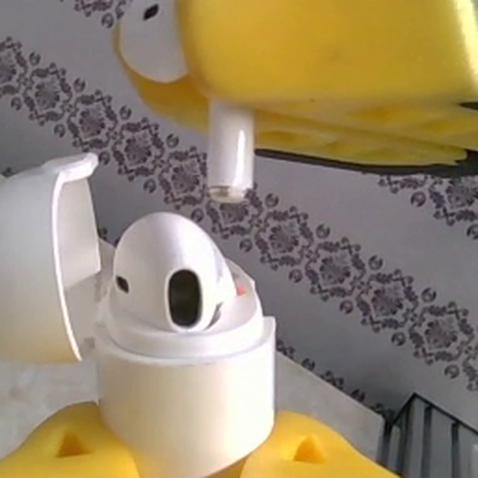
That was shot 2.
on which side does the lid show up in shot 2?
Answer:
left
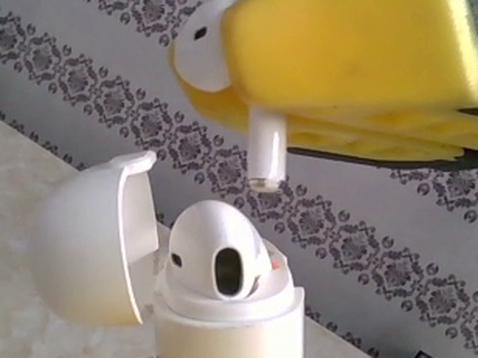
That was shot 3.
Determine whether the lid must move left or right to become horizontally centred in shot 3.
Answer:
right
